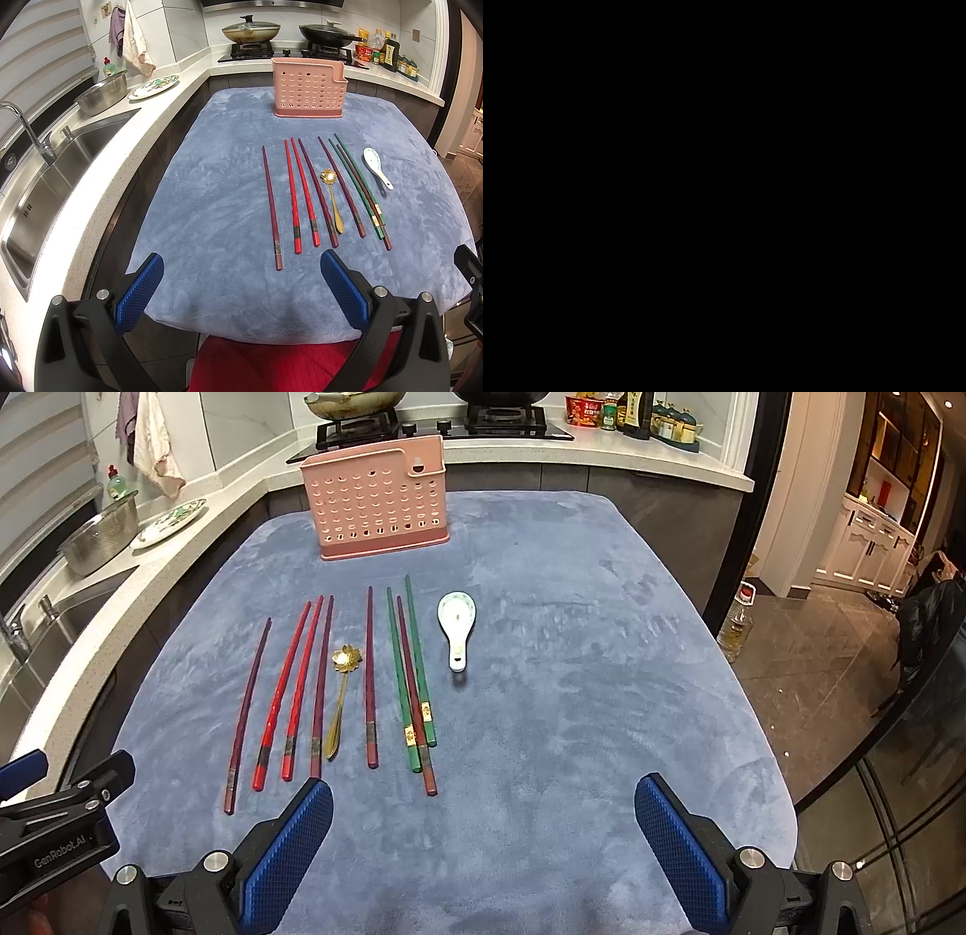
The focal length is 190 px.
1. camera to the gold spoon @ (333, 199) distance pls
(Unit: inches) Leave out the unit.
11
2. camera to the blue-grey cloth @ (215, 187) distance pls
(Unit: inches) Leave out the unit.
13
3. camera to the spot at pixel (89, 225) distance pls
(Unit: inches) Leave out the unit.
9
4. camera to the spot at pixel (294, 335) distance pls
(Unit: inches) Leave out the unit.
7
5. camera to the lone dark maroon chopstick @ (272, 209) distance pls
(Unit: inches) Leave out the unit.
11
6. camera to the spot at pixel (195, 253) distance pls
(Unit: inches) Leave out the unit.
10
7. Is the spot at pixel (109, 323) more than 0.91 inches from where the picture was taken? Yes or no?
Yes.
8. The lone dark maroon chopstick @ (272, 209) and the blue-grey cloth @ (215, 187): distance in inches? Leave out the unit.
4
